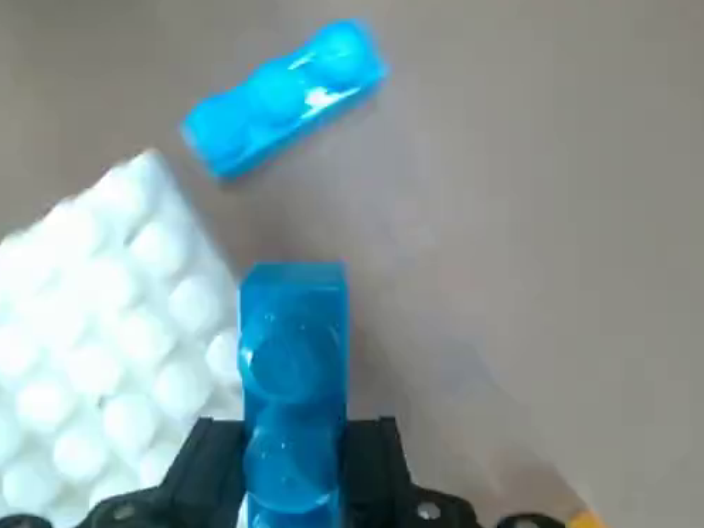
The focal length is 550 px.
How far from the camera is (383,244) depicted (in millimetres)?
303

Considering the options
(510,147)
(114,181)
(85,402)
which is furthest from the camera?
(510,147)

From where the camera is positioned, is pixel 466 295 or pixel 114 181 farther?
pixel 466 295

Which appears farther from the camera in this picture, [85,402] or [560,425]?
[560,425]

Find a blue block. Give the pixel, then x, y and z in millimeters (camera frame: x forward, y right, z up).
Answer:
(293, 411), at (128, -14, -35)

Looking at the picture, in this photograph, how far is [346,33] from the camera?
9.48 inches

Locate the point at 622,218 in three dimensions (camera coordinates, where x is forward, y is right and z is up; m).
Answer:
(0.308, 0.149, 0.025)

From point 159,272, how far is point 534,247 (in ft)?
0.657

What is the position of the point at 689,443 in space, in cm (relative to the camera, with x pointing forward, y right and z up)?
(32.0, 19.4, -10.4)

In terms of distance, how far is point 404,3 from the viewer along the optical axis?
0.964 ft

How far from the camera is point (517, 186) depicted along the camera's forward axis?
304 millimetres

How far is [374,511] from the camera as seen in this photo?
0.107 metres

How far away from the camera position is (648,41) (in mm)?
300

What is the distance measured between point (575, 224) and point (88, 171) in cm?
26.9

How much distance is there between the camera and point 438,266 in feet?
1.002

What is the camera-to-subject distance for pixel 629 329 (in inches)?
12.32

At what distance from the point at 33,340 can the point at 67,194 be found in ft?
0.265

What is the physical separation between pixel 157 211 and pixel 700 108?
0.293 m
